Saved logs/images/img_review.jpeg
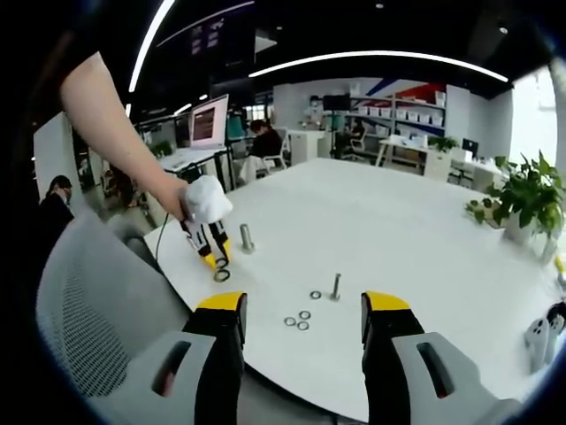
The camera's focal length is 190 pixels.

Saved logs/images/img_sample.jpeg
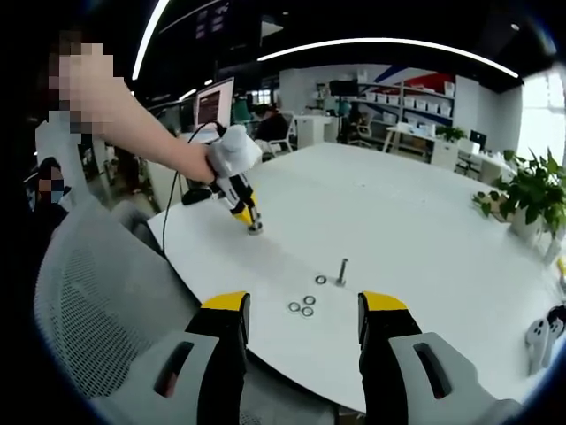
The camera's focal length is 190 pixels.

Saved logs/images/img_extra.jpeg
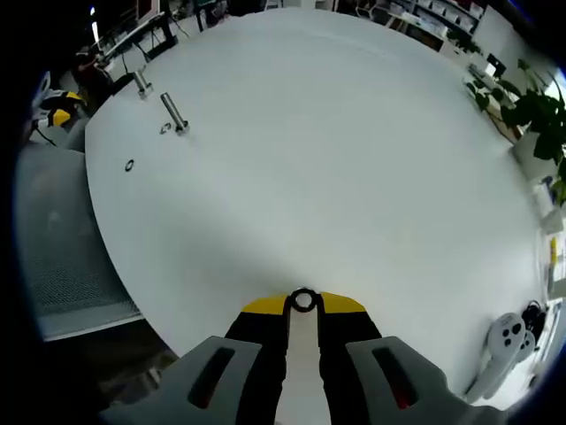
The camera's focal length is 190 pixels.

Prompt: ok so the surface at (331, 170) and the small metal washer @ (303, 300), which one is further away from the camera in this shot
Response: the surface at (331, 170)

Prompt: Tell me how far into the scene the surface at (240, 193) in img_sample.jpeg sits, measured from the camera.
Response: roughly 0.386 m

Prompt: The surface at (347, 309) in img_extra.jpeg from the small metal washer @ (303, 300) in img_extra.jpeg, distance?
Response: roughly 0.049 m

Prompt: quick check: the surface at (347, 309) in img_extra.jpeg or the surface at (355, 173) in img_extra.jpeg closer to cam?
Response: the surface at (347, 309) in img_extra.jpeg

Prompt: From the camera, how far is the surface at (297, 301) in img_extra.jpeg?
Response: roughly 0.126 m

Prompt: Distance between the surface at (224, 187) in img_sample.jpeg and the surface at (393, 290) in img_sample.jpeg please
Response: roughly 0.347 m

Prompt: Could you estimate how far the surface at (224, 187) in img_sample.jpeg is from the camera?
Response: roughly 0.311 m

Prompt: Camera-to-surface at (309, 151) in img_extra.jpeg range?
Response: roughly 0.172 m

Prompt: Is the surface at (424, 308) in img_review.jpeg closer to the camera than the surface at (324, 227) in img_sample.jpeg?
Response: yes

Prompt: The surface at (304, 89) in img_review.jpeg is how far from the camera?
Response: roughly 5.317 m

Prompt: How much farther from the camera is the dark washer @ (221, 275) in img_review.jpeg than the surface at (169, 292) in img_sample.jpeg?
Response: 0.082 m

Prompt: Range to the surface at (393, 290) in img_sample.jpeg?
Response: roughly 0.271 m

